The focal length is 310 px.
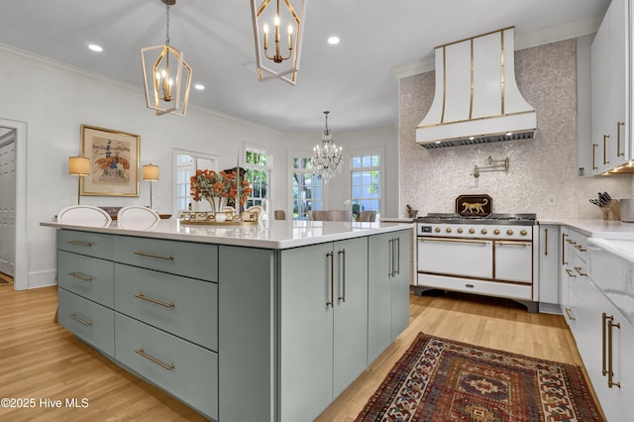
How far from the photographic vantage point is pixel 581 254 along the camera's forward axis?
1.85 metres

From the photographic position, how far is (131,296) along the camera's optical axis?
5.05 feet

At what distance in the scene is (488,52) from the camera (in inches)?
131

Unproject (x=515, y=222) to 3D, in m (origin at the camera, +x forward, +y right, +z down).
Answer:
(2.96, 1.90, 0.11)

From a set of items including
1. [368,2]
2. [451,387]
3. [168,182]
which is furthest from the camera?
[168,182]

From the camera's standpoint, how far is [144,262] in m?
1.46

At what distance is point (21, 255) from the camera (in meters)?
3.74

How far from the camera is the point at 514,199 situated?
3471mm

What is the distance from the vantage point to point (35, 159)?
385 centimetres

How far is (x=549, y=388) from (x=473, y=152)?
8.91 feet

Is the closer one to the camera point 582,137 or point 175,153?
point 582,137

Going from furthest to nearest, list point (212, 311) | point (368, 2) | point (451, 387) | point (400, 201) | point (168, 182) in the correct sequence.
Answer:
1. point (168, 182)
2. point (400, 201)
3. point (368, 2)
4. point (451, 387)
5. point (212, 311)

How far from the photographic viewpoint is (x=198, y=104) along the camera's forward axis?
573 cm

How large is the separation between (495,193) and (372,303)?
2660 millimetres

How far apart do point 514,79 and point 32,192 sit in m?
5.71

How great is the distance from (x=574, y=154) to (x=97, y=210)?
14.8 feet

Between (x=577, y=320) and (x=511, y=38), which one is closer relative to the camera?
(x=577, y=320)

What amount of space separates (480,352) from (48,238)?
499cm

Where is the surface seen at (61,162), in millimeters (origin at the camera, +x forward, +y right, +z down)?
(4090, -3378, -636)

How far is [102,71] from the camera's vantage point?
4.31 meters

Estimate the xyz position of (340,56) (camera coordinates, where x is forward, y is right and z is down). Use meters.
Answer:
(3.95, 0.30, -1.97)

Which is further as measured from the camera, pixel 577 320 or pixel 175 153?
pixel 175 153

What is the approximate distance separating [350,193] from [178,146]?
4.12 meters
